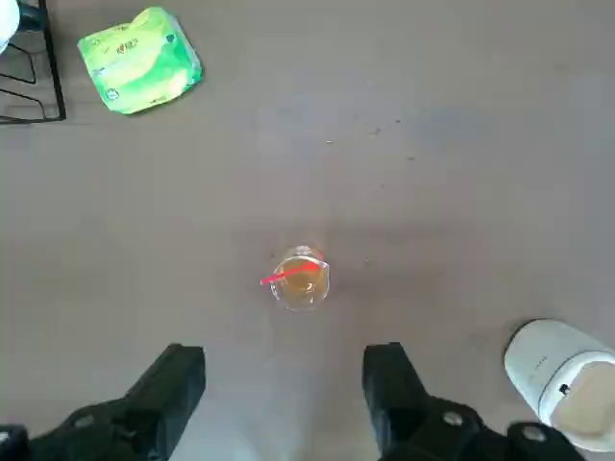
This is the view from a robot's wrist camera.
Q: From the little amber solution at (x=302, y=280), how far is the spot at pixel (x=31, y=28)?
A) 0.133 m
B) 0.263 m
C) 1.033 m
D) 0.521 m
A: D
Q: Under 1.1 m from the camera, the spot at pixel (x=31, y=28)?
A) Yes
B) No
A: A
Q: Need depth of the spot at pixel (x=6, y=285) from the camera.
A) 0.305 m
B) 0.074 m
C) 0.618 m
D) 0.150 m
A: C
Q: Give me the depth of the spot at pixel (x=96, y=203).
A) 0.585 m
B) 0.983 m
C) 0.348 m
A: A
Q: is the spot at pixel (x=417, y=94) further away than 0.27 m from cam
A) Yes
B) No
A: A
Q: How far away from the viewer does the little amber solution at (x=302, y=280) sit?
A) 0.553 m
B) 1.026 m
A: A
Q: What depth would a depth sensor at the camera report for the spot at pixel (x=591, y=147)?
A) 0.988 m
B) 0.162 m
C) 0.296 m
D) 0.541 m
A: D
